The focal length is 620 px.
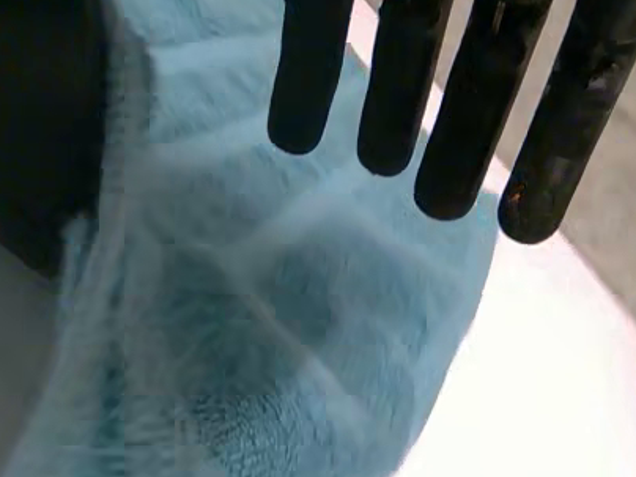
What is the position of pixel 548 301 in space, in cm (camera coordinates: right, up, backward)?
(16.7, -4.6, -44.7)

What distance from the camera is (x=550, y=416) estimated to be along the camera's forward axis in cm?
32.6

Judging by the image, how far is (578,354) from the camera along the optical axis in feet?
1.364

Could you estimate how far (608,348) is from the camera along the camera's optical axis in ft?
1.543

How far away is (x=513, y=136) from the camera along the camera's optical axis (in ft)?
1.969

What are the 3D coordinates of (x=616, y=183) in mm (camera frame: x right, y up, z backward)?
(275, 51, -572)

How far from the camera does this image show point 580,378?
0.390 metres

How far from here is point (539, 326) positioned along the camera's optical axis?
400mm

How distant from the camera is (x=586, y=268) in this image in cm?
58.6

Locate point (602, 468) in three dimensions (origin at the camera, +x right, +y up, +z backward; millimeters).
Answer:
(155, -125, -330)

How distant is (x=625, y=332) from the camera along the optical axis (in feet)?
1.786

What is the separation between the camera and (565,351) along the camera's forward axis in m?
0.401
